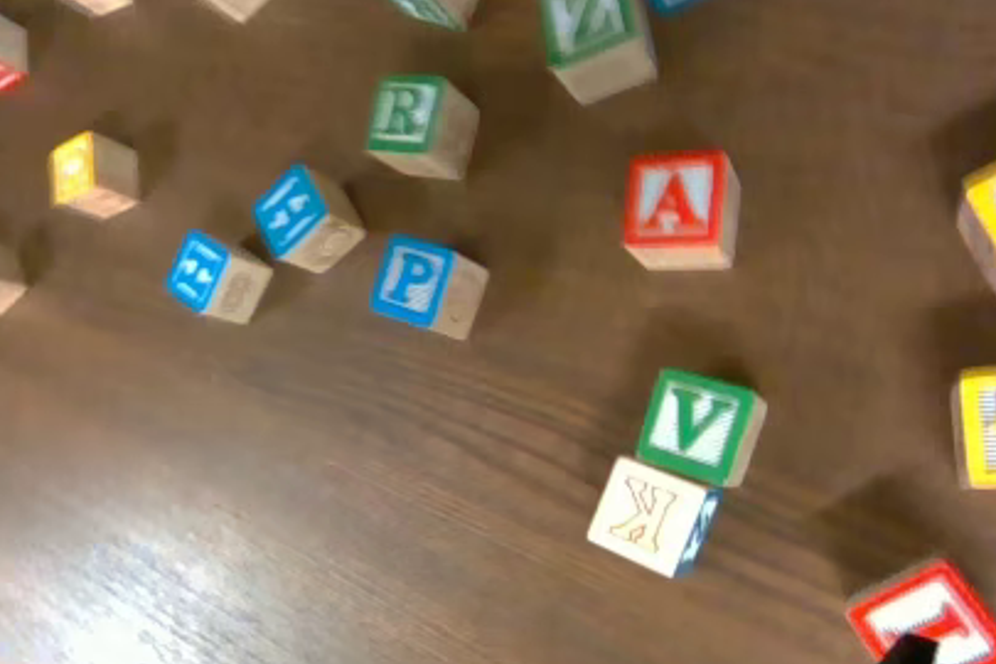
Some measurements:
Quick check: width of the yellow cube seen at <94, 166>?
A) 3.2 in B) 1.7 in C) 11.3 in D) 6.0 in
B) 1.7 in
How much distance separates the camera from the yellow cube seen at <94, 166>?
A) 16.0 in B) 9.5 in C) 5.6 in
A) 16.0 in
